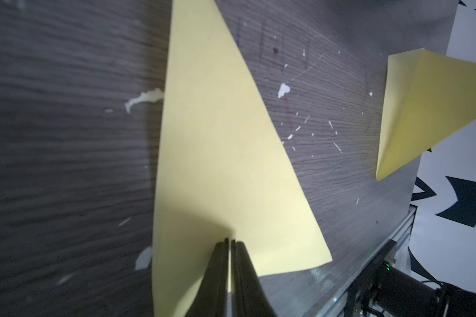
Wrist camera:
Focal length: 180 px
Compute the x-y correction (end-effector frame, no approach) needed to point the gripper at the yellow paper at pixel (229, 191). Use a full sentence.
Aiming the tool tip at the yellow paper at pixel (229, 191) without moving forward requires 0.3 cm right and 3.1 cm up.
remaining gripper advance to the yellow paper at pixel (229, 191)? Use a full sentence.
The axial distance from the jaws to the yellow paper at pixel (229, 191) is 1.1 cm.
